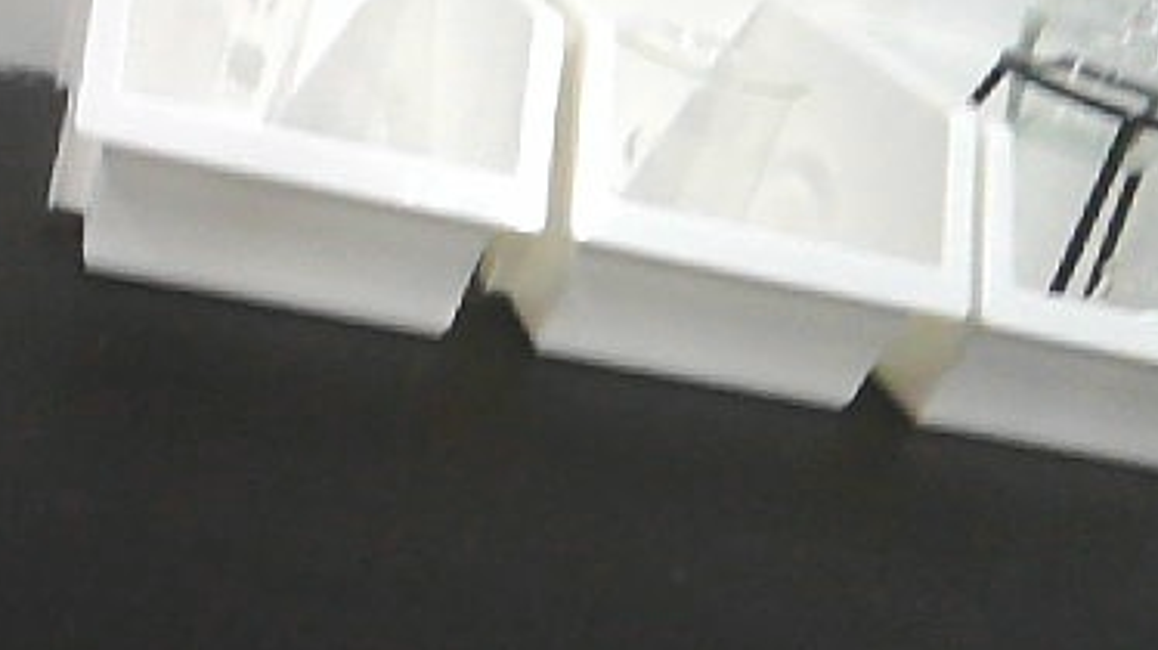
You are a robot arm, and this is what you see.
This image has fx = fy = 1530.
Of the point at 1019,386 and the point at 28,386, the point at 1019,386 is higher.
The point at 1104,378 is 3.7 centimetres above the table.
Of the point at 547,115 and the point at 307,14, the point at 307,14 is lower.
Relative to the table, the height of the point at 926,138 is 10.1 centimetres.
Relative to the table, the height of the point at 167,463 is 0.0 centimetres.
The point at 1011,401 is 1.9 centimetres above the table.
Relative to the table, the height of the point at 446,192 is 5.9 centimetres.
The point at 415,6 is 7.7 centimetres above the table.
